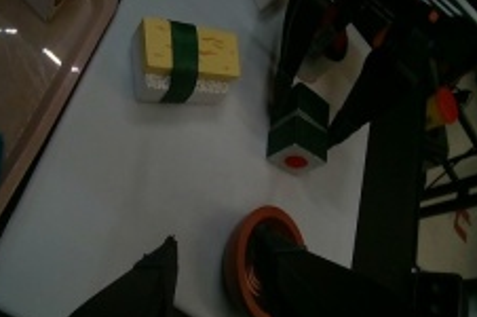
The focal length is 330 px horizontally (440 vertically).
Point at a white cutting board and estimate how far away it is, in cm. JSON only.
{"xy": [117, 174], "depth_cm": 23.0}
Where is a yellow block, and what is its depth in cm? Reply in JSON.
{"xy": [218, 51], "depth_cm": 24.6}
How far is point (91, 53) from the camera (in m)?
0.236
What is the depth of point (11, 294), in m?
0.190
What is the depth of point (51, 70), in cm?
21.9
